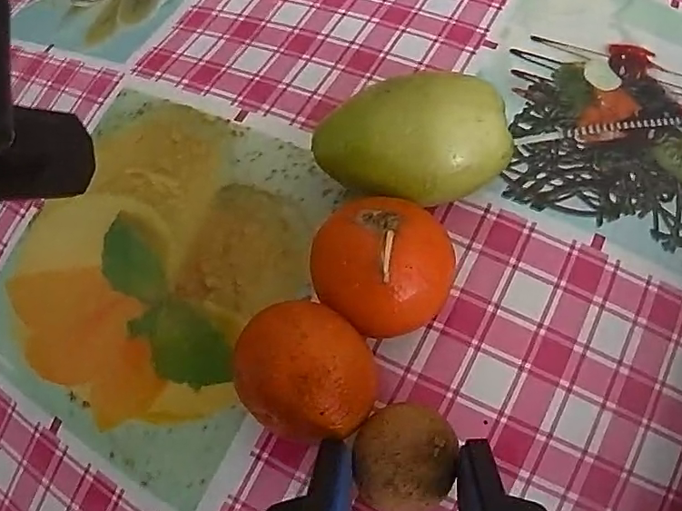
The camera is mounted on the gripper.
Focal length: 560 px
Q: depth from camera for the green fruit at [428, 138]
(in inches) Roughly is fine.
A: Around 5 in
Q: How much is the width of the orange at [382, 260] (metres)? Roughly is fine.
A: Around 0.03 m
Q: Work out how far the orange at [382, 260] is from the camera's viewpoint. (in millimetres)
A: Around 123 mm
